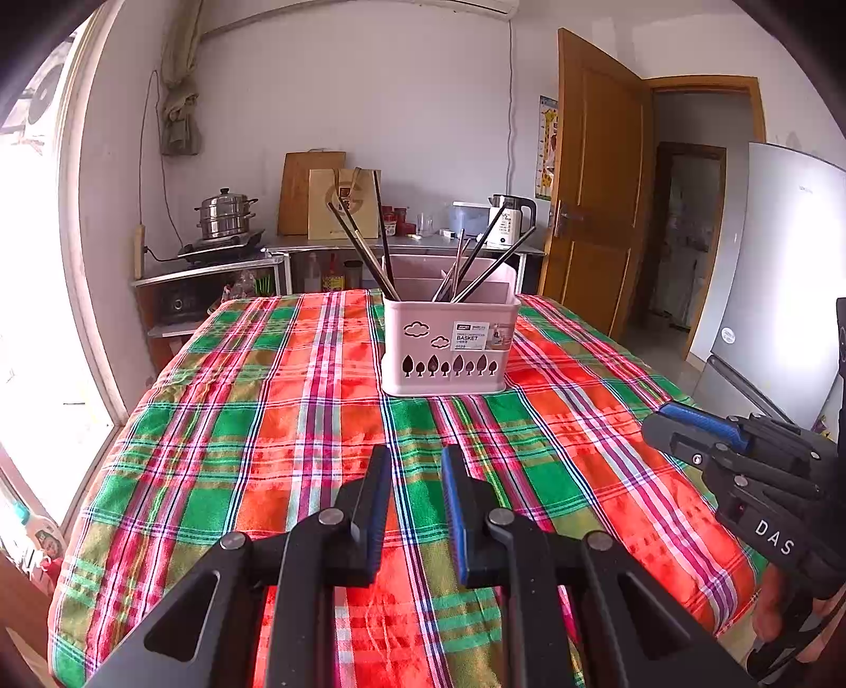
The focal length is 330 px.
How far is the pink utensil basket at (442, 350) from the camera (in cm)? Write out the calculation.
Actual span ≈ 14.0 cm
Opposite edges: (385, 324), (513, 330)
Span in the image = √((513 − 385)² + (330 − 324)²) = 128 px
Depth = focal length × actual span ÷ span in the image = 330 × 14.0 ÷ 128 = 36.1 cm
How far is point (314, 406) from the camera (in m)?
0.330
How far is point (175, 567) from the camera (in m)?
0.153
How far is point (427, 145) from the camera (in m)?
1.400
